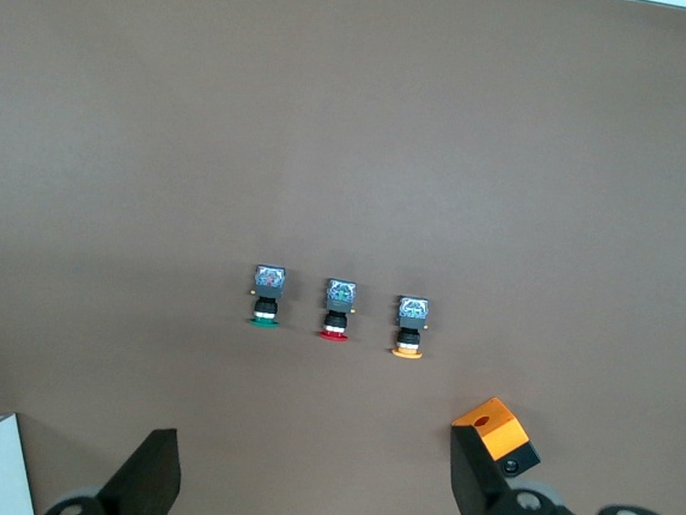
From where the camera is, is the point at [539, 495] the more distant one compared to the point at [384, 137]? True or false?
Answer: false
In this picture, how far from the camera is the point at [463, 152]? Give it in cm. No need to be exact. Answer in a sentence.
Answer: The depth is 60 cm.
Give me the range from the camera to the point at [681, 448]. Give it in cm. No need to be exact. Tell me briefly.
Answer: Looks like 62 cm.
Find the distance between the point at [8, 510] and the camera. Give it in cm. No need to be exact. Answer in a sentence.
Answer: The camera is 57 cm from the point at [8, 510].
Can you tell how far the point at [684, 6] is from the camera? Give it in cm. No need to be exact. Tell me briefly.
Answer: About 60 cm from the camera.
